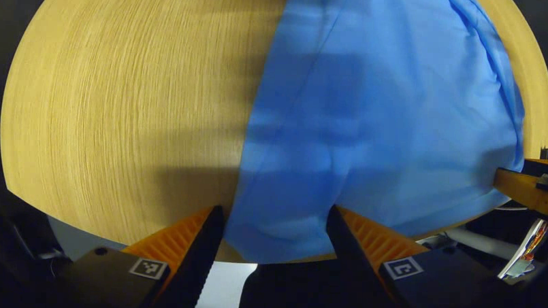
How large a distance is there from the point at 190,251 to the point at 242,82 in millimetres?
127

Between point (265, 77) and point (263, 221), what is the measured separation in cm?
12.0

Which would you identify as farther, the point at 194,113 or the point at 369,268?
the point at 194,113

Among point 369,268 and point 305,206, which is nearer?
point 369,268

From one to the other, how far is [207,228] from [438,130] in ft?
0.67

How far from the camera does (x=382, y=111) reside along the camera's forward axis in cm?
14.8

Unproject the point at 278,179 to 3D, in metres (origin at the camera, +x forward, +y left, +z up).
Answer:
(0.151, -0.003, -0.021)

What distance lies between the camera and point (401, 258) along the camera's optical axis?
8.2 centimetres

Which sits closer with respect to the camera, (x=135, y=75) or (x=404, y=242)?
(x=404, y=242)

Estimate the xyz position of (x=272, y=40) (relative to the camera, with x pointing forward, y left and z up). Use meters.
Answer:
(0.142, 0.001, 0.096)

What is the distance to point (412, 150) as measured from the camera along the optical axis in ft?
0.51

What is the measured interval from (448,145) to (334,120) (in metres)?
0.12

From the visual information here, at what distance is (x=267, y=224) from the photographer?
15.5 centimetres

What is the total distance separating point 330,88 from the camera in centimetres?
14.5

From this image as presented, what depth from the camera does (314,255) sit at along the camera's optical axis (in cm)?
16.2

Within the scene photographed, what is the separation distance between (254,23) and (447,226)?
0.30 meters

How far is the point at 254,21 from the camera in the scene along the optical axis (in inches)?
5.51

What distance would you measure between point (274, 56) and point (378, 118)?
9.4 cm

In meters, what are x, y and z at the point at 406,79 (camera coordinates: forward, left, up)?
(0.146, -0.111, 0.067)

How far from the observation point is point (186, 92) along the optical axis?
14.4cm

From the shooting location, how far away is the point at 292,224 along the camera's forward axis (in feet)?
0.51
